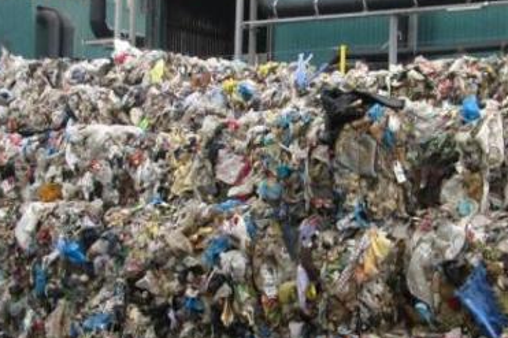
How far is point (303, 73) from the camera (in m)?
11.805
